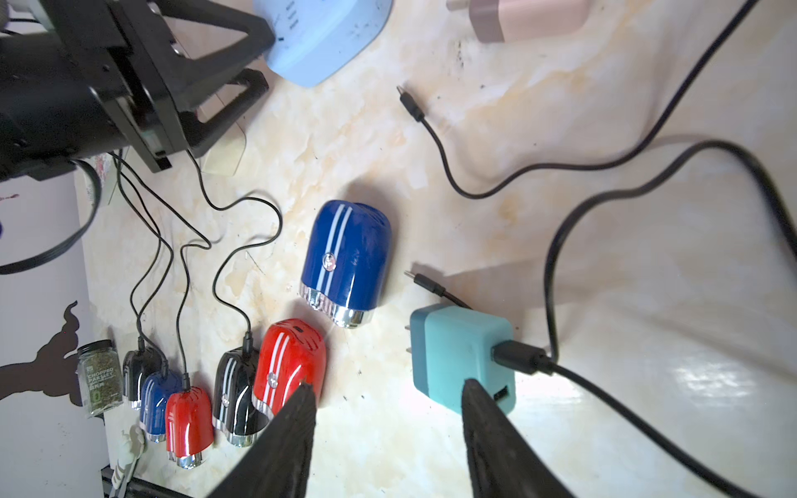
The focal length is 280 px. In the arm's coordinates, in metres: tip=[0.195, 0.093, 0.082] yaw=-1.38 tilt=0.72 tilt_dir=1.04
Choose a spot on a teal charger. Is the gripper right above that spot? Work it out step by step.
Teal charger: at (461, 353)
Where the gripper would land: (444, 351)
Gap right in the picture: about 0.008 m
Gap up in the picture: about 0.001 m
Picture right, in the arm's axes = (cos(yaw), sin(yaw)) = (cos(-1.38), sin(-1.38)) = (0.190, -0.982)
Picture up, in the arm's axes = (-sin(yaw), cos(yaw)) = (0.982, 0.190)
Move = gap right * picture right + gap up * picture up = 0.008 * (0.190, -0.982) + 0.001 * (0.982, 0.190) = (0.003, -0.008) m
Target = tip + move = (0.195, 0.093) + (0.003, -0.008) = (0.198, 0.085) m
Distance to move = sqrt(0.003^2 + (-0.008)^2) = 0.009 m
Lined up (within 0.02 m)? 0.009 < 0.02, so yes
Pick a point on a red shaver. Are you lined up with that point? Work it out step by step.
Red shaver: at (289, 362)
Where the gripper would land: (444, 351)
Gap right in the picture: about -0.115 m
Gap up in the picture: about -0.032 m
Picture right, in the arm's axes = (cos(yaw), sin(yaw)) = (cos(-1.38), sin(-1.38)) = (0.190, -0.982)
Picture up, in the arm's axes = (-sin(yaw), cos(yaw)) = (0.982, 0.190)
Move = gap right * picture right + gap up * picture up = -0.115 * (0.190, -0.982) + (-0.032) * (0.982, 0.190) = (-0.053, 0.107) m
Target = tip + move = (0.195, 0.093) + (-0.053, 0.107) = (0.142, 0.200) m
Distance to move = sqrt((-0.053)^2 + 0.107^2) = 0.119 m
Lined up (within 0.02 m)? 0.119 >= 0.02, so no
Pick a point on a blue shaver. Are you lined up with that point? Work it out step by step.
Blue shaver: at (351, 258)
Where the gripper would land: (444, 351)
Gap right in the picture: about -0.057 m
Gap up in the picture: about 0.039 m
Picture right, in the arm's axes = (cos(yaw), sin(yaw)) = (cos(-1.38), sin(-1.38)) = (0.190, -0.982)
Picture up, in the arm's axes = (-sin(yaw), cos(yaw)) = (0.982, 0.190)
Move = gap right * picture right + gap up * picture up = -0.057 * (0.190, -0.982) + 0.039 * (0.982, 0.190) = (0.027, 0.063) m
Target = tip + move = (0.195, 0.093) + (0.027, 0.063) = (0.222, 0.156) m
Distance to move = sqrt(0.027^2 + 0.063^2) = 0.069 m
Lined up (within 0.02 m)? 0.069 >= 0.02, so no
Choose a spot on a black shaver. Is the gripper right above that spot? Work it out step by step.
Black shaver: at (235, 388)
Where the gripper would land: (444, 351)
Gap right in the picture: about -0.184 m
Gap up in the picture: about -0.069 m
Picture right, in the arm's axes = (cos(yaw), sin(yaw)) = (cos(-1.38), sin(-1.38)) = (0.190, -0.982)
Picture up, in the arm's axes = (-sin(yaw), cos(yaw)) = (0.982, 0.190)
Move = gap right * picture right + gap up * picture up = -0.184 * (0.190, -0.982) + (-0.069) * (0.982, 0.190) = (-0.103, 0.168) m
Target = tip + move = (0.195, 0.093) + (-0.103, 0.168) = (0.092, 0.261) m
Distance to move = sqrt((-0.103)^2 + 0.168^2) = 0.197 m
Lined up (within 0.02 m)? 0.197 >= 0.02, so no
